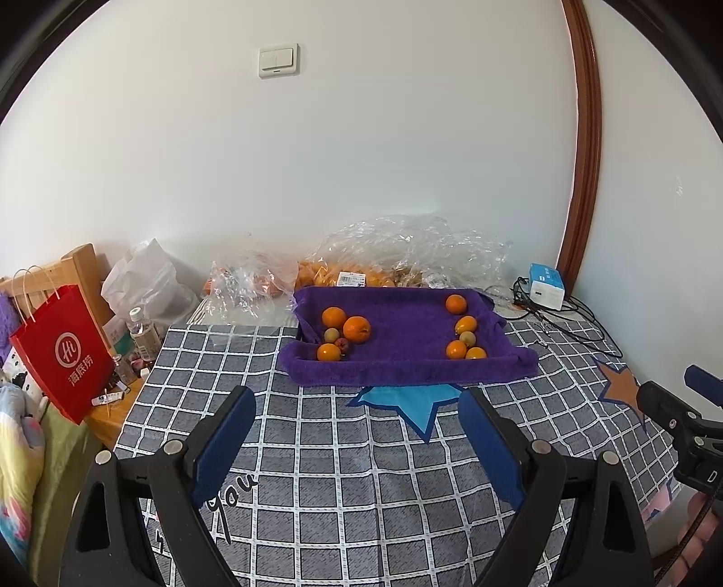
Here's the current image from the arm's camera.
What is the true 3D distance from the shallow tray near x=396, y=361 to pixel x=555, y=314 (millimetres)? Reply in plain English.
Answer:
Looks like 451 millimeters.
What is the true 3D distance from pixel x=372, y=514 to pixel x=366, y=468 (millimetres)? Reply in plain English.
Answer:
Looks like 54 millimeters.
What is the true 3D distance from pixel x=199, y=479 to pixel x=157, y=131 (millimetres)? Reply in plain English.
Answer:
Looks like 771 millimeters.
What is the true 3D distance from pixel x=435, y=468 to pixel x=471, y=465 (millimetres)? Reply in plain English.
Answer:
Looks like 42 millimeters.
